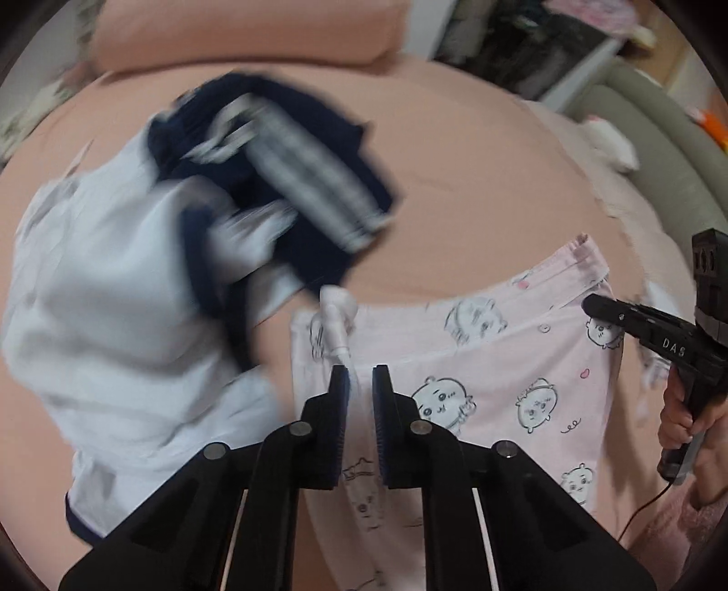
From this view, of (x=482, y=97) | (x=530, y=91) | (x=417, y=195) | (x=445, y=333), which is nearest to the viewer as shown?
(x=445, y=333)

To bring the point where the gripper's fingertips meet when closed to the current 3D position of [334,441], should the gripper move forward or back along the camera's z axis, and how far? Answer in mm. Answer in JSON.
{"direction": "back", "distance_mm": 54}

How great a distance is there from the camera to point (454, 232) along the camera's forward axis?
0.24 m

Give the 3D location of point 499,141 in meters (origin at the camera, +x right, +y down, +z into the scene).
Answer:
(0.254, -0.286, 0.399)

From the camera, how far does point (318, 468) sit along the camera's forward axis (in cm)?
6.6

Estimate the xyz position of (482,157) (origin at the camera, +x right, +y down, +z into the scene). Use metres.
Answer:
(0.177, -0.203, 0.336)

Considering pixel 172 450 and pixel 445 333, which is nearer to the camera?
pixel 172 450

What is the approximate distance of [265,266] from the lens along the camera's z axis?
172mm

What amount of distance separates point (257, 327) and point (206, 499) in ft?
0.40

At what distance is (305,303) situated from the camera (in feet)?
0.57

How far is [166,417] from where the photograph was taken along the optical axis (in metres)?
0.11

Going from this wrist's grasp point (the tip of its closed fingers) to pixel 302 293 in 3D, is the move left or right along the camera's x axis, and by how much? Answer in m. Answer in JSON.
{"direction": "left", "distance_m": 0.035}

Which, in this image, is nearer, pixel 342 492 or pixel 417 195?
pixel 342 492

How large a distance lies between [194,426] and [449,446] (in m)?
0.13

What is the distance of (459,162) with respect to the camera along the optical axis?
308 millimetres

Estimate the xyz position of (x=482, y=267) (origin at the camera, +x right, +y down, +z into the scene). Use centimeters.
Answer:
(10.7, -2.8, 22.5)

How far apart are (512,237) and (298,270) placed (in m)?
0.22

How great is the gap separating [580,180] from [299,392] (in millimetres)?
729

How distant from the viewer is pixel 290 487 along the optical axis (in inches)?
2.13

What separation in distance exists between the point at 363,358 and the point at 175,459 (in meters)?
0.12

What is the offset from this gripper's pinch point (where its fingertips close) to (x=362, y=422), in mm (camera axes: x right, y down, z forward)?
(2, 29, 6)

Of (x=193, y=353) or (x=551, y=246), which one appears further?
(x=551, y=246)

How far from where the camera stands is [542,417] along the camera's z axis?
15.3 cm

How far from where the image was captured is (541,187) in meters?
0.35

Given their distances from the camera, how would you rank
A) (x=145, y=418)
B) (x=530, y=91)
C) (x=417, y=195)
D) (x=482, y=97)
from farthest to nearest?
(x=530, y=91) → (x=482, y=97) → (x=417, y=195) → (x=145, y=418)

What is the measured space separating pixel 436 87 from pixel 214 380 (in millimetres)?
683

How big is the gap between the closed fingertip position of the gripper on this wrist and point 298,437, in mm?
61
